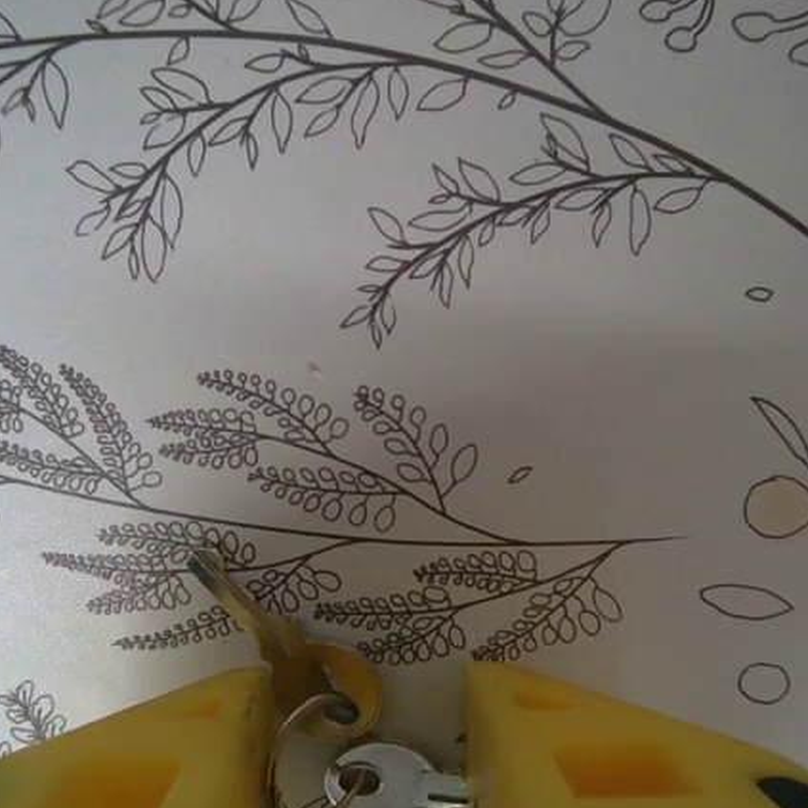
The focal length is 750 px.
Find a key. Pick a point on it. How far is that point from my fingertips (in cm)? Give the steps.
Where the fingertips would meet: at (366, 700), depth ~ 9.3 cm
Key: at (400, 780), depth ~ 9.5 cm
Ahead = object depth - fingertip depth = 9.5 - 9.3 = 0.2 cm
Right of the fingertips ~ 0.4 cm
Down from the fingertips ~ 1.1 cm
Distance = sqrt(ahead**2 + right**2 + down**2) = sqrt(0.2**2 + 0.4**2 + 1.1**2) = 1.2 cm
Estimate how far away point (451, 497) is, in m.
0.089
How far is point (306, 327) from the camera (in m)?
0.086
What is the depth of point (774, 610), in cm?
9.1
